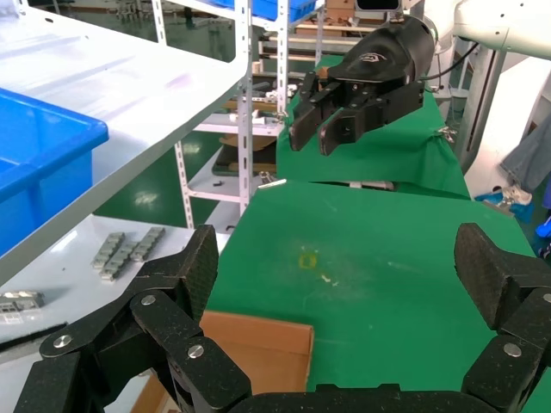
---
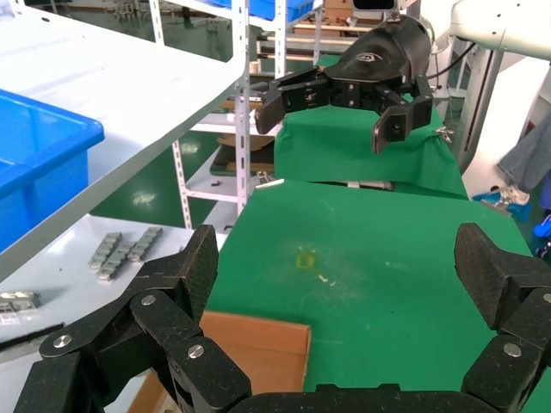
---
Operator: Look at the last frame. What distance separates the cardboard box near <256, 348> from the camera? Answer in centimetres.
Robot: Estimated at 53.9 cm.
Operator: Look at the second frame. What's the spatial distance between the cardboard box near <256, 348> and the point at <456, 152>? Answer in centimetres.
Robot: They're about 174.5 cm apart.
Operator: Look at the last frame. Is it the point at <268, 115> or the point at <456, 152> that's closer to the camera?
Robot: The point at <268, 115> is nearer the lens.
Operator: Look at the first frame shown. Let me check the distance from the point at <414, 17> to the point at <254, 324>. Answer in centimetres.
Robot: approx 43.2 cm
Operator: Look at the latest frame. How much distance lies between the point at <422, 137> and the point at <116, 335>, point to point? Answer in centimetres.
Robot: About 137.4 cm.
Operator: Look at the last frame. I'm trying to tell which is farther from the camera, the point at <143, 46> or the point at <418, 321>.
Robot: The point at <143, 46> is further.
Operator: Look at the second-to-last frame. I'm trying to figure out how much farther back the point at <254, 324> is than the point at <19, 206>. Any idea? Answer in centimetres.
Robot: Just about 23.8 cm.
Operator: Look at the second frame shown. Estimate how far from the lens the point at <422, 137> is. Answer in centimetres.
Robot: 131.7 cm or so.
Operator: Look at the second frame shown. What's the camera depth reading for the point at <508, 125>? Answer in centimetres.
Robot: That's 169.8 cm.
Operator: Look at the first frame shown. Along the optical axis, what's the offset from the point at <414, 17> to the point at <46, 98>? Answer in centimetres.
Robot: by 9.1 cm
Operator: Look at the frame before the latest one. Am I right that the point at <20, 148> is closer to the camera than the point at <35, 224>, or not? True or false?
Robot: false
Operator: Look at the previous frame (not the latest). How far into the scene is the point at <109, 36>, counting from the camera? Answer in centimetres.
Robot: 67.9 cm.
